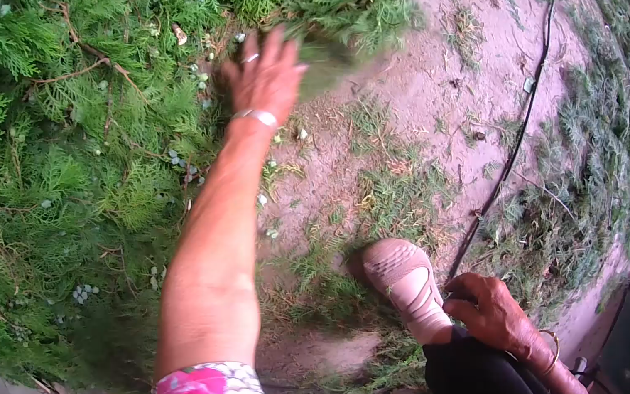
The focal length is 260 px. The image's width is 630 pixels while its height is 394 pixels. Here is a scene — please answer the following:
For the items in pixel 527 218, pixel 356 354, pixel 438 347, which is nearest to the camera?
pixel 438 347

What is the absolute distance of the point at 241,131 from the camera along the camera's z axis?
277 millimetres

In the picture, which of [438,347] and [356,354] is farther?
[356,354]

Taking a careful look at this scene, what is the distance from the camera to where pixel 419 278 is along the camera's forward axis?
0.370 m

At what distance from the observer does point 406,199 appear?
0.384 meters

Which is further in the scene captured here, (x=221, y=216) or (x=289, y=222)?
(x=289, y=222)

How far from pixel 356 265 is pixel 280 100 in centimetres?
28.4

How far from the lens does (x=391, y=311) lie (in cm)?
43.3

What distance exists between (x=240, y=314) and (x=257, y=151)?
17.4 cm

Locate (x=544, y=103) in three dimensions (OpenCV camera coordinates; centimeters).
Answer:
(44.3, -18.3, 32.0)

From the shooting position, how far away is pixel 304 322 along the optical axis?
17.41 inches

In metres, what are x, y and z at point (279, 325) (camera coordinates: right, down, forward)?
(-0.071, 0.252, 0.458)

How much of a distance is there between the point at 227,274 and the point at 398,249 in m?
0.271

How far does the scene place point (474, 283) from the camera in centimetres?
23.8

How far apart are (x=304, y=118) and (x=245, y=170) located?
0.151 meters

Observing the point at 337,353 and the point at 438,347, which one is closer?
the point at 438,347

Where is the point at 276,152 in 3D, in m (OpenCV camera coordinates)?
(-0.058, -0.066, 0.378)

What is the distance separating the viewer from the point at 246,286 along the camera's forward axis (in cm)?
20.2

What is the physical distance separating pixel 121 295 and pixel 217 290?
49.1 cm

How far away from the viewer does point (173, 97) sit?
1.071 feet

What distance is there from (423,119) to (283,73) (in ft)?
0.703

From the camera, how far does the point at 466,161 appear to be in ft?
1.193

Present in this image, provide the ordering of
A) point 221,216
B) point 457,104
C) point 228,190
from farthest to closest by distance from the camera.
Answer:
1. point 457,104
2. point 228,190
3. point 221,216
